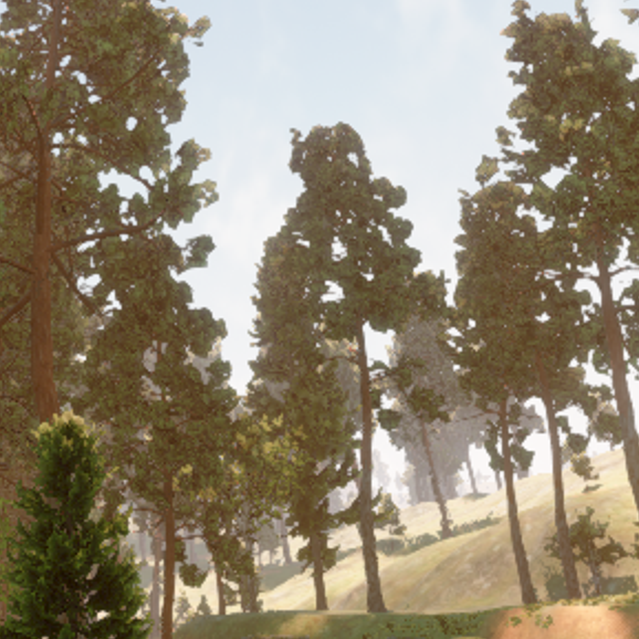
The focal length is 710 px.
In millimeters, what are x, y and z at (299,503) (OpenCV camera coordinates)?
(-1927, 13096, 52513)

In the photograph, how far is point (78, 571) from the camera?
52.8ft

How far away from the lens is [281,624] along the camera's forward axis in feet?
130

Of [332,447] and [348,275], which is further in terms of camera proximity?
[332,447]

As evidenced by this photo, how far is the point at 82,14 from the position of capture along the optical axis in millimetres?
37400

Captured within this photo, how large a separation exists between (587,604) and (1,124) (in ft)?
120

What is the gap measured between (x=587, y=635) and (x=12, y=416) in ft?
105

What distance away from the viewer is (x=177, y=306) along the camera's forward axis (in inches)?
1586

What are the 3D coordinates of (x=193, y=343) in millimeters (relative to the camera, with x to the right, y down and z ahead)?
(-7348, 1328, 39592)

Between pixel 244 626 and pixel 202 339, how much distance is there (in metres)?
16.5

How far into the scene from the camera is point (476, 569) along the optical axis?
2244 inches

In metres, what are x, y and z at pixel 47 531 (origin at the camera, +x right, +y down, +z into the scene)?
(-6.98, 5.41, 17.29)

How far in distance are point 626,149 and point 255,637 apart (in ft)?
103

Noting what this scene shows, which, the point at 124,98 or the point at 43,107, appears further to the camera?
the point at 124,98

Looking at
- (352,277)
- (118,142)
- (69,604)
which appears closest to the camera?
(69,604)

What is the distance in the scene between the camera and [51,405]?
29.4 meters

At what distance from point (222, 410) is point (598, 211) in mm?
20335

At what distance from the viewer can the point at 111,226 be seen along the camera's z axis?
39394mm

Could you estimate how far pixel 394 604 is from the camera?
2376 inches

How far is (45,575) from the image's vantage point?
51.3 ft

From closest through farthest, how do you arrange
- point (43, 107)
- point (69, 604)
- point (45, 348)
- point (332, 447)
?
point (69, 604)
point (45, 348)
point (43, 107)
point (332, 447)

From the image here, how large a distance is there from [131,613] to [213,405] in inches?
845

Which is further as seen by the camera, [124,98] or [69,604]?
[124,98]
